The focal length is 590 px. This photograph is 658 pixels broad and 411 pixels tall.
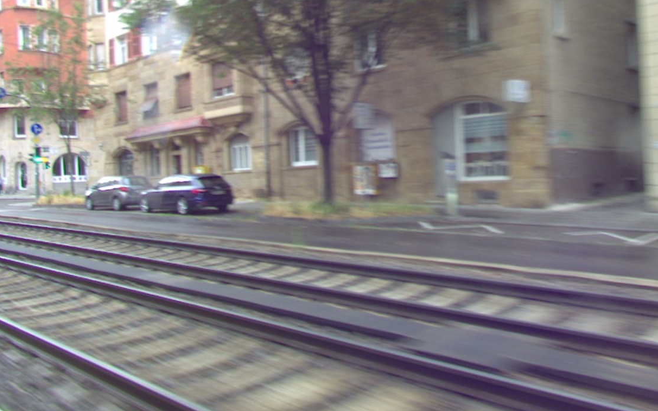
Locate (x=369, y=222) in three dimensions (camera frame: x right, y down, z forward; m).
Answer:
(1.12, 0.43, 15.72)

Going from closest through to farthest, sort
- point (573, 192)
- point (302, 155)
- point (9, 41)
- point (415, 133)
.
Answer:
point (573, 192) → point (415, 133) → point (302, 155) → point (9, 41)

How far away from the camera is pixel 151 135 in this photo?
3207cm

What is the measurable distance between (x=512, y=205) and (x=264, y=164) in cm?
1201

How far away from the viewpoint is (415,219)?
15.7m

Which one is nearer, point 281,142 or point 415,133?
point 415,133

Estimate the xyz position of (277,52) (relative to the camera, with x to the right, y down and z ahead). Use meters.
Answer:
(-1.71, -5.07, 20.15)

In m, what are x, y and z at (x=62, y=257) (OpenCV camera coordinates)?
(-5.38, 1.01, 12.78)

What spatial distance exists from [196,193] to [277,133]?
5078mm

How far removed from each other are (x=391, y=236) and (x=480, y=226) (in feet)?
8.28

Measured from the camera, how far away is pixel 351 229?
50.7 ft

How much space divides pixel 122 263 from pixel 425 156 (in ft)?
36.5

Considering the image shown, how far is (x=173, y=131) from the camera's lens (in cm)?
3035

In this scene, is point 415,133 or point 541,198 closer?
point 541,198

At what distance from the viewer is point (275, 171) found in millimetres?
25262

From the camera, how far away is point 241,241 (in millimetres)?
14147

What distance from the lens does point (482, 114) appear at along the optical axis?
1888 centimetres

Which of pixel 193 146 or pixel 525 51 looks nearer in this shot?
pixel 525 51

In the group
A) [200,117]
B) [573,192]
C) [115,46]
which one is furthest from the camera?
[115,46]

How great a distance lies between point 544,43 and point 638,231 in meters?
6.90

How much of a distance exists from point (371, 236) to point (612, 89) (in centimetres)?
1199

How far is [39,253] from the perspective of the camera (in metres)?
13.6

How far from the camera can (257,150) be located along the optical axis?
85.3 feet
